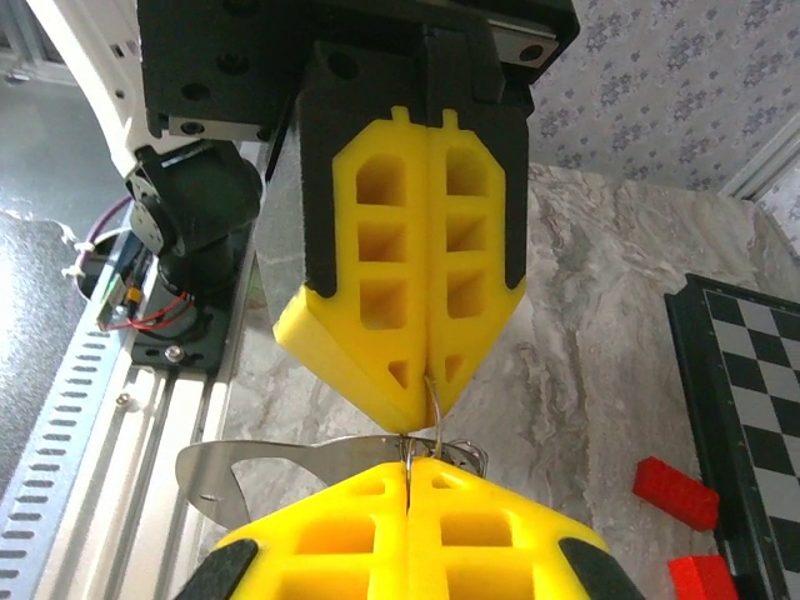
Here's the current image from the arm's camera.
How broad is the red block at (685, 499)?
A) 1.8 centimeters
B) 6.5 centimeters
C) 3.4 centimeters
C
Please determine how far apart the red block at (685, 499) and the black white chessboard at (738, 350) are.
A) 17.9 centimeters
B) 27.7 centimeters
A
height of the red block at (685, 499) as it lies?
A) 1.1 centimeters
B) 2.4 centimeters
B
